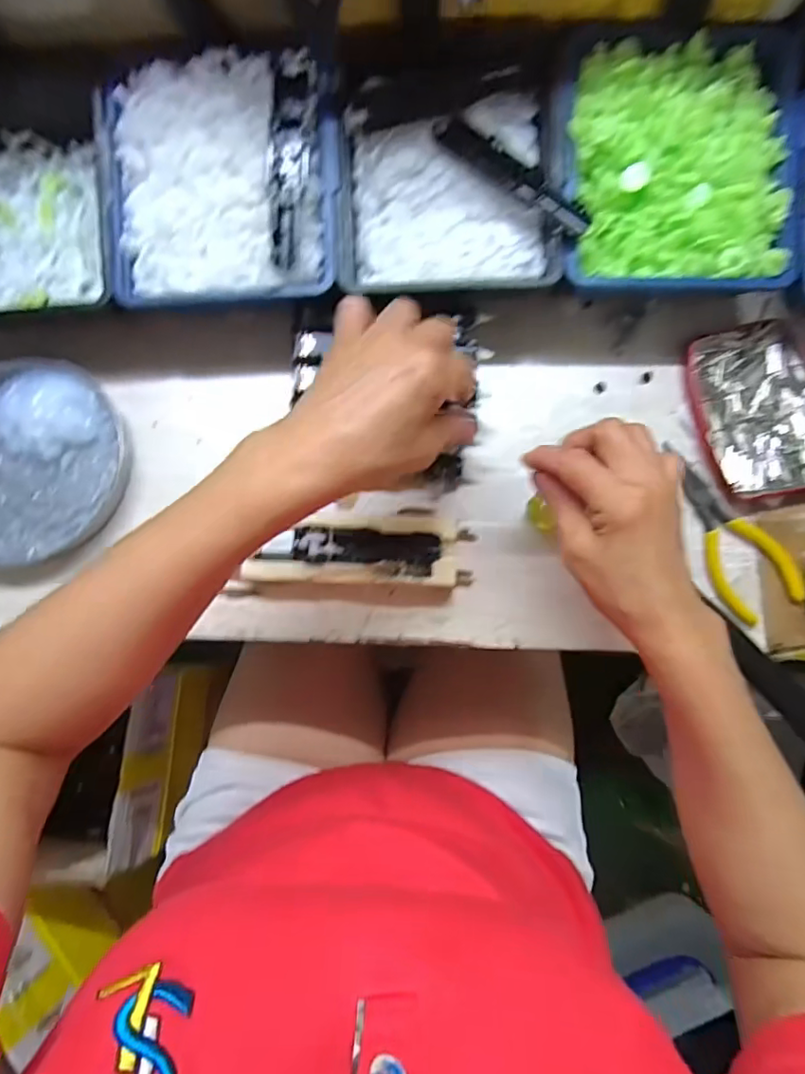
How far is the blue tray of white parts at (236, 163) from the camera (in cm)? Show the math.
Endpoints: (221, 48), (220, 303)
Physical size: about 16.5 cm
Apparent size = sqrt((221 - 220)^2 + (303 - 48)^2) = 255 px
Focal length: about 560 px
Distance from the camera = focal length * physical size / apparent size = 560 * 16.5 / 255 = 36.2 cm
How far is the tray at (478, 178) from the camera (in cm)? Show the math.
Endpoints: (343, 215), (586, 215)
Physical size: about 16.2 cm
Apparent size = 586 - 343 = 243 px
Distance from the camera = focal length * physical size / apparent size = 560 * 16.2 / 243 = 37.3 cm
